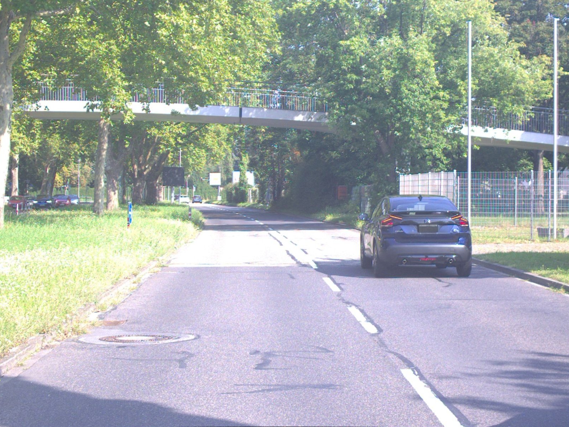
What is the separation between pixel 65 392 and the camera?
9.43 metres

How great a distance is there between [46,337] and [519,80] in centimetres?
4008

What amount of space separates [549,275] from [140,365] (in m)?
11.7

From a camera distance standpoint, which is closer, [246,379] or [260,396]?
[260,396]

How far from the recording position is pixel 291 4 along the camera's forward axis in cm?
5087

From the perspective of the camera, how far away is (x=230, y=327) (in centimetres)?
1395

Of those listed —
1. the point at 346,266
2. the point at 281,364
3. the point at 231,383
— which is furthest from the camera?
the point at 346,266

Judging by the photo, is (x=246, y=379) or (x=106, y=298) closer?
(x=246, y=379)

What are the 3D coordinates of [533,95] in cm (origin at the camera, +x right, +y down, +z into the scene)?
(1033, -484, 5064)

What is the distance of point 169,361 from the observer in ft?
36.5

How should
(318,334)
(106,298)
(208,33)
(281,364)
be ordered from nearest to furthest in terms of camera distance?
(281,364) → (318,334) → (106,298) → (208,33)

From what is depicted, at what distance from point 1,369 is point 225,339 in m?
3.09

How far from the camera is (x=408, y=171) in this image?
175 feet

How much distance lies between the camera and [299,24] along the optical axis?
52660mm

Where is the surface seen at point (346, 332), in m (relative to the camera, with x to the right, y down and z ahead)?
(0.68, 1.30, 13.32)

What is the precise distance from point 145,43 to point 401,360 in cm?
2871

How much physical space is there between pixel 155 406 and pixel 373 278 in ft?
44.1

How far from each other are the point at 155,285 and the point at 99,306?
429cm

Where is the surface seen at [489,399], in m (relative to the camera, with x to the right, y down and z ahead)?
(1.51, 1.36, 9.00)

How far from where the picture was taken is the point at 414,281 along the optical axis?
20.9 metres

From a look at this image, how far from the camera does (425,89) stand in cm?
5052

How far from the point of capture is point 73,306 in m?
14.3

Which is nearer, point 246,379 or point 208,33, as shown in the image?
point 246,379
